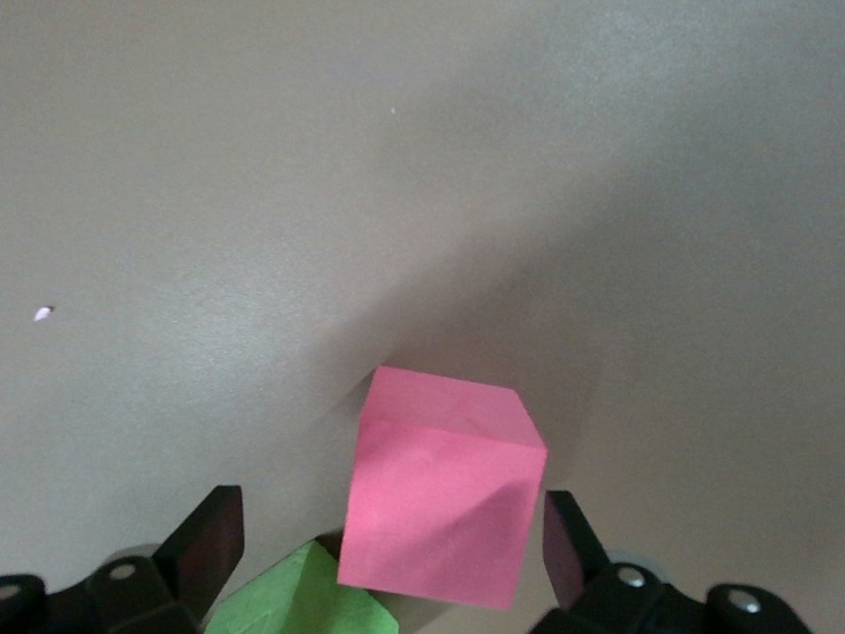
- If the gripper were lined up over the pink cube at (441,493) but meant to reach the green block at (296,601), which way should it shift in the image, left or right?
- left
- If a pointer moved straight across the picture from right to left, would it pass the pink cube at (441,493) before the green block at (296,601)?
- yes
